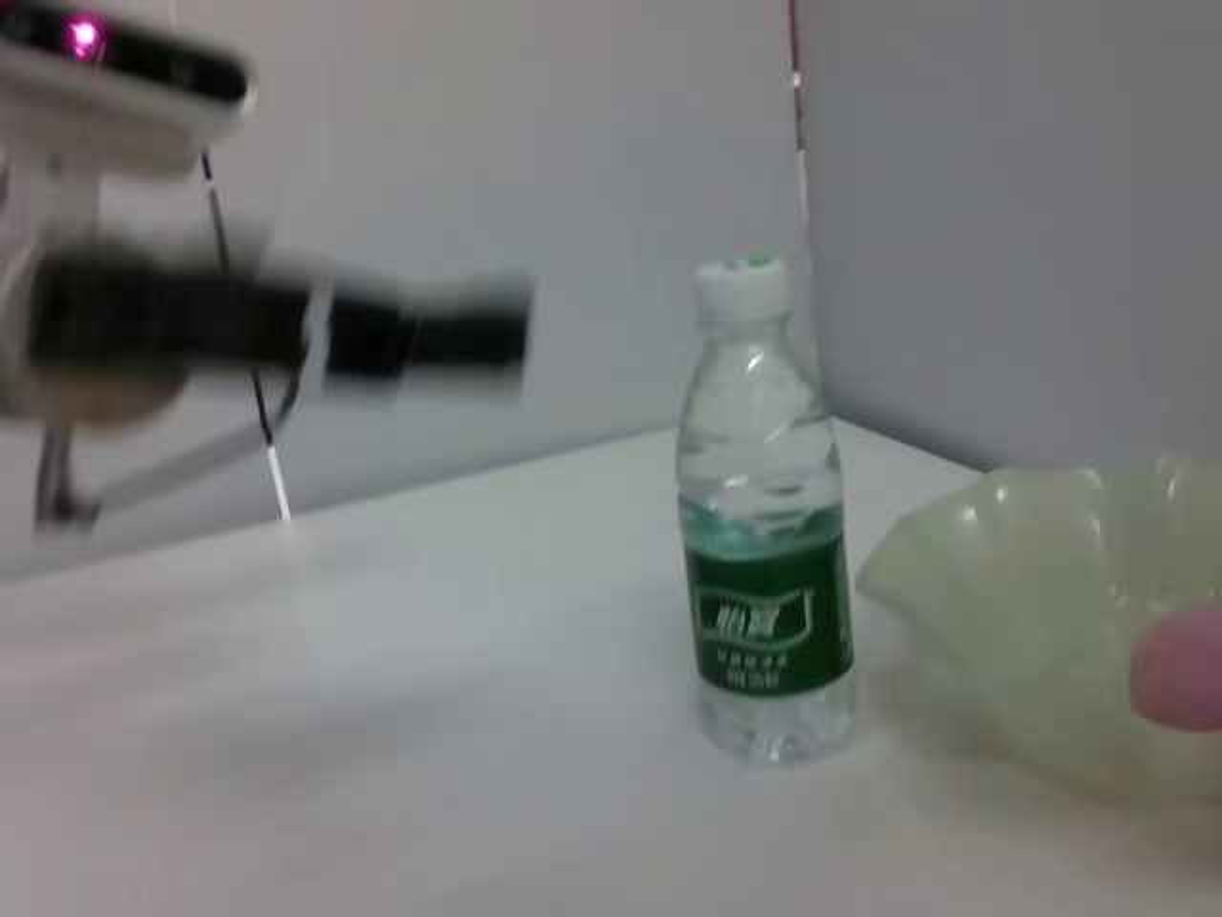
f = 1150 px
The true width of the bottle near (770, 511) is 5.8 centimeters.
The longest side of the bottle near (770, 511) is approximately 18.3 centimeters.
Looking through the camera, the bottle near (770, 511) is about 39.4 centimeters away.
